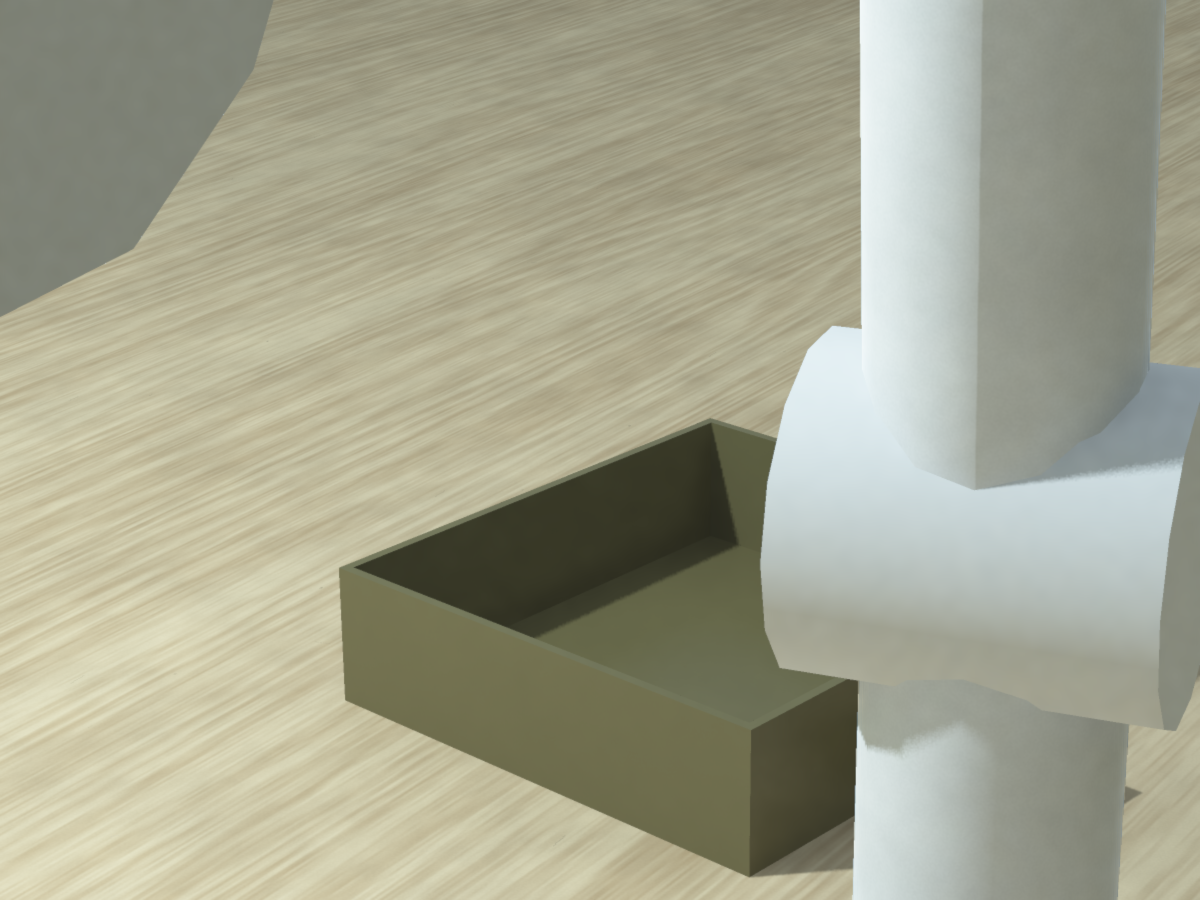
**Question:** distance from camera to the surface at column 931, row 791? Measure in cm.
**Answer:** About 77.5cm

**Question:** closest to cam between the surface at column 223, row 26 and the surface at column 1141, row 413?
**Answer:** The surface at column 223, row 26

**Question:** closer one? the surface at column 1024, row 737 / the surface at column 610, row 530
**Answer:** The surface at column 1024, row 737

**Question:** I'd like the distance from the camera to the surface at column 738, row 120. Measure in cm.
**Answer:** About 198.1cm

